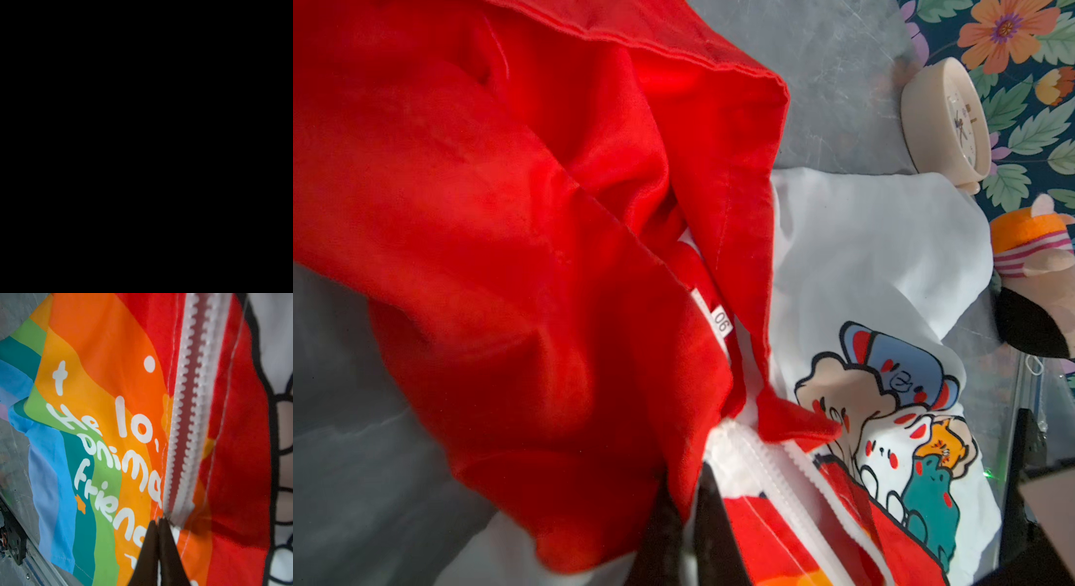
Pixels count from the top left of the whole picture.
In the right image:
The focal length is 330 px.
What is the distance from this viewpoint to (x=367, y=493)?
0.10 meters

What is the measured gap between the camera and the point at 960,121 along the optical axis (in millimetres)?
335

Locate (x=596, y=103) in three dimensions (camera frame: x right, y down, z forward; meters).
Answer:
(-0.029, -0.059, 0.111)

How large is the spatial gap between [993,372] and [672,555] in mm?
472

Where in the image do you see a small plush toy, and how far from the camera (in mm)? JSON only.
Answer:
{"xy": [1052, 294], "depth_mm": 358}

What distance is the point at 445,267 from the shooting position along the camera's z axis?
8.3cm

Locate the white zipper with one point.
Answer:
(769, 477)

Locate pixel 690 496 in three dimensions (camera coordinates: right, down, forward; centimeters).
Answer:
(0.2, 4.7, 8.0)

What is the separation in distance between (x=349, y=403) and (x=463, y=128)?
0.269ft

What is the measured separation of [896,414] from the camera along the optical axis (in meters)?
0.18

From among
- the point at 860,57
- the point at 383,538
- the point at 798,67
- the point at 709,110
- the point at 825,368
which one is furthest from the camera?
the point at 860,57

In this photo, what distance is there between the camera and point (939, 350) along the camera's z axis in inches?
7.36

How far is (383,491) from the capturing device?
0.328 ft

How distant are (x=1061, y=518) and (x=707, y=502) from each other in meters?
0.10

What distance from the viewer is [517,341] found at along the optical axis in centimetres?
9.2

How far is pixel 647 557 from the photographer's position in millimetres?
64

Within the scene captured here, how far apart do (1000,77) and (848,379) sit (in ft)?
1.59

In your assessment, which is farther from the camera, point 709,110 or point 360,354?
point 709,110

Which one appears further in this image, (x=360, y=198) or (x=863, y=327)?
(x=863, y=327)
